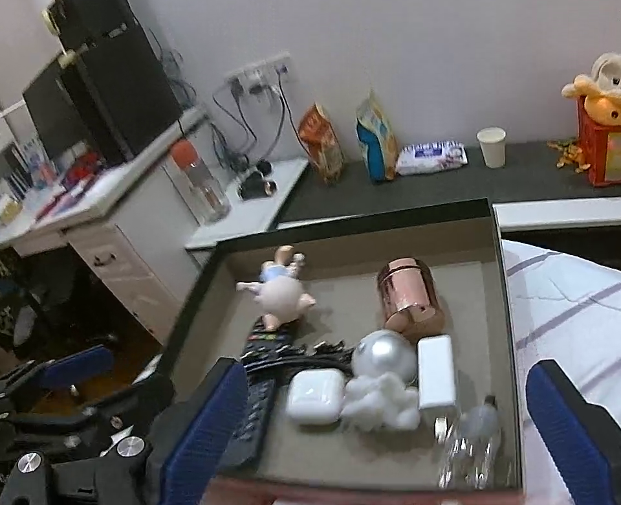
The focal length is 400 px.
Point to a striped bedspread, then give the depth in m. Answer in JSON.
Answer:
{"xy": [618, 320], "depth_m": 0.227}

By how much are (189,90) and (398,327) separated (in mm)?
1251

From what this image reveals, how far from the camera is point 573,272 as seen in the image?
27.9 centimetres

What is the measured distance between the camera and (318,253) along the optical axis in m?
0.39

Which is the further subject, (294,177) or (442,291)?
(294,177)

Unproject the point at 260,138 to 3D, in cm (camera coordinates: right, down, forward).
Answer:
(-17.5, -37.4, 128.7)

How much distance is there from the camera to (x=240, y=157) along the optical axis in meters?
1.36

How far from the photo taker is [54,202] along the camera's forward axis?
1253 mm

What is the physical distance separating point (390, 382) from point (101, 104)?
43.21 inches

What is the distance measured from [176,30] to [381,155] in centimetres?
80.1

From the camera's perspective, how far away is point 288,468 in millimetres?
259

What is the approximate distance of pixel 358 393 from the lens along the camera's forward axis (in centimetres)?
23.3

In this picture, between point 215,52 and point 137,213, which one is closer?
point 137,213

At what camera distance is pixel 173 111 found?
46.81 inches

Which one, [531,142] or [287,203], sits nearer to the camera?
[531,142]

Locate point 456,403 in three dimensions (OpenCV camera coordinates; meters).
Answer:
(0.083, 0.089, 0.211)

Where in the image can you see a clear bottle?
[470,440]

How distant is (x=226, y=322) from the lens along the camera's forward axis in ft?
1.32

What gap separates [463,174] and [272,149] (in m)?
0.64
